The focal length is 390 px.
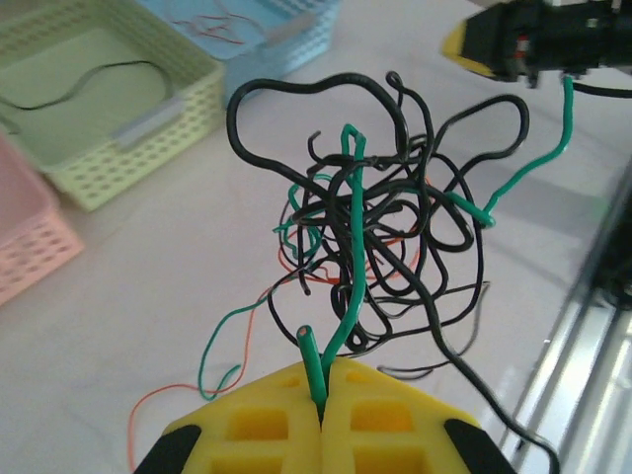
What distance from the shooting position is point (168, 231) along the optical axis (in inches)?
15.93

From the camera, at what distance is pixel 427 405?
0.07m

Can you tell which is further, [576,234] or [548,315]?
[576,234]

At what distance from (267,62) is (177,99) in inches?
5.58

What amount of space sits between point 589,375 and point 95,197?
51.4cm

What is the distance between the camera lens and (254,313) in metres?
0.37

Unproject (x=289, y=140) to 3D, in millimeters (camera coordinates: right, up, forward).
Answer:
(-33, 118, 477)

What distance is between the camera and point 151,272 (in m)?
0.38

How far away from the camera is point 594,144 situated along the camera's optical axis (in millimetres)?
513

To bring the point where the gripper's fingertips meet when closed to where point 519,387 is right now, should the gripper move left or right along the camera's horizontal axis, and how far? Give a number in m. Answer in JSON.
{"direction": "right", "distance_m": 0.185}

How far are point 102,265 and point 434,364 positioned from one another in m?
0.34

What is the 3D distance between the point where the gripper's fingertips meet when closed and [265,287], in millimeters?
294

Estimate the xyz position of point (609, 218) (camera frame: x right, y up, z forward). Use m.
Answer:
(0.347, 0.021, 0.454)

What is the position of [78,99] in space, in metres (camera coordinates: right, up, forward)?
(-0.297, 0.171, 0.479)

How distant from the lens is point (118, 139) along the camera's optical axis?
35.6 cm

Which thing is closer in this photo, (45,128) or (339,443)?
(339,443)

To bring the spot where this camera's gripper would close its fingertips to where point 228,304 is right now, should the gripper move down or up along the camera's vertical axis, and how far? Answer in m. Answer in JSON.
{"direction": "down", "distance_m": 0.030}

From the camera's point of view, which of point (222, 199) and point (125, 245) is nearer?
point (125, 245)

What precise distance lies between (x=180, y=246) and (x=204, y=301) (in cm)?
6.7

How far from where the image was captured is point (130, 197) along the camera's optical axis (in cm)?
42.0

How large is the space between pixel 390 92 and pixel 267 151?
0.20 meters

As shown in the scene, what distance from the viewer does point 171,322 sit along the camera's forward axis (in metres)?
0.36

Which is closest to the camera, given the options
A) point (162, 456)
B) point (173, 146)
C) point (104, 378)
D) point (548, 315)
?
point (162, 456)

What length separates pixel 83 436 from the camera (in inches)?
12.18

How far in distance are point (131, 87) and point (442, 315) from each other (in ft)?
1.53

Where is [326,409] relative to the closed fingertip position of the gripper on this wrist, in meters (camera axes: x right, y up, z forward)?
(0.000, 0.004, -0.024)

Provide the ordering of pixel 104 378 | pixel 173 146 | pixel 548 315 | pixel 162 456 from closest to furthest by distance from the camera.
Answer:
pixel 162 456
pixel 104 378
pixel 548 315
pixel 173 146
